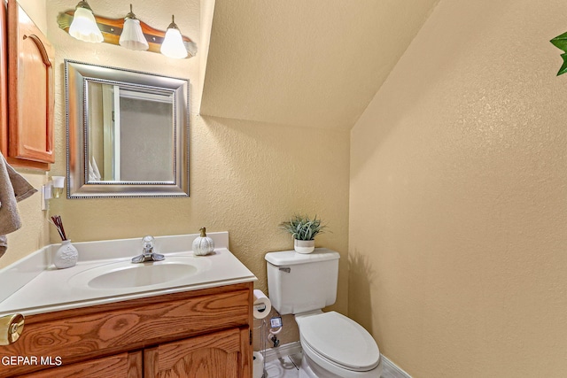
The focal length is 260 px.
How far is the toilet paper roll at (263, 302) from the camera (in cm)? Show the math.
Edge pixels: (260, 289), (260, 319)
Actual size: about 14.6 cm
Size in pixels = 319 - 289 = 30 px
Depth = focal length * actual size / size in pixels = 260 * 14.6 / 30 = 126.5 cm
